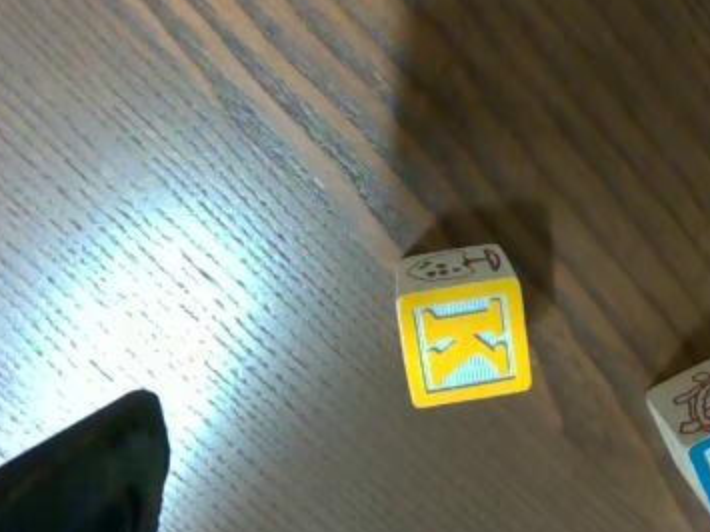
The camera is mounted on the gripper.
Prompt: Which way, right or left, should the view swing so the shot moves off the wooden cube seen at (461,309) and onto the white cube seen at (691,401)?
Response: Right.

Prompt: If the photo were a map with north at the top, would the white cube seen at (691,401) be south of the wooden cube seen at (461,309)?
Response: Yes.

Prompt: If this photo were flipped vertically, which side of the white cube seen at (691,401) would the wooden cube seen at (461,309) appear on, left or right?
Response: Left.

